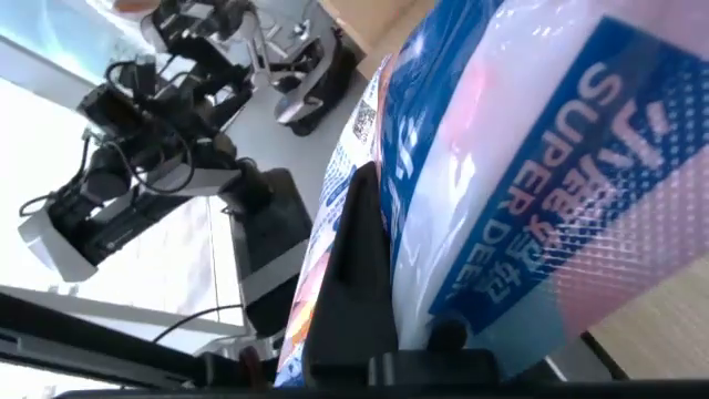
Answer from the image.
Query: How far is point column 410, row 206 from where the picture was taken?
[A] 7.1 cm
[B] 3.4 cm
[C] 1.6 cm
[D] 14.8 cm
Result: A
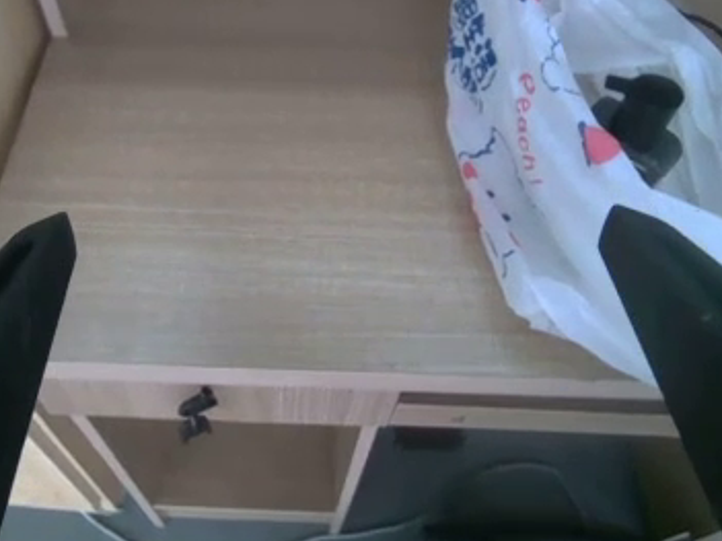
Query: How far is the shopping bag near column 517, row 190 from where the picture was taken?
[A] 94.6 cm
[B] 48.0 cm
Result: B
